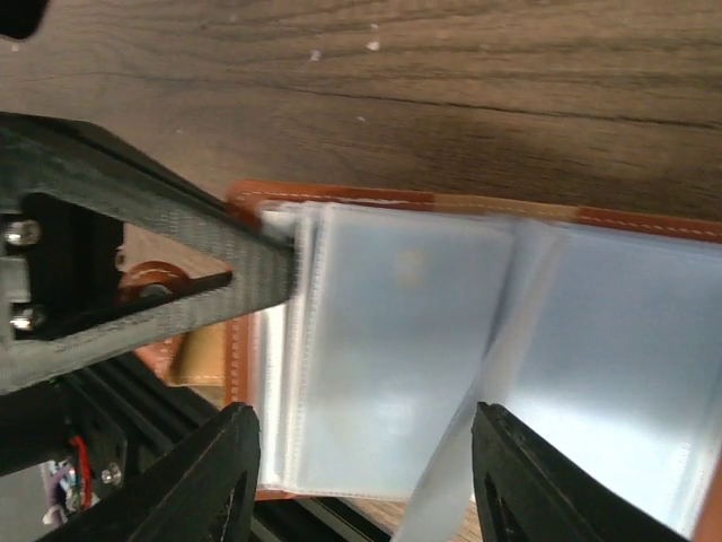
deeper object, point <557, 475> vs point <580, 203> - point <580, 203>
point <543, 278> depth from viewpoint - 12.4 cm
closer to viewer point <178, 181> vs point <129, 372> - point <178, 181>
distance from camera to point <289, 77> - 21.4 cm
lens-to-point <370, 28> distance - 18.5 cm
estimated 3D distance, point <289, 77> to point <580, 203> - 14.7 cm
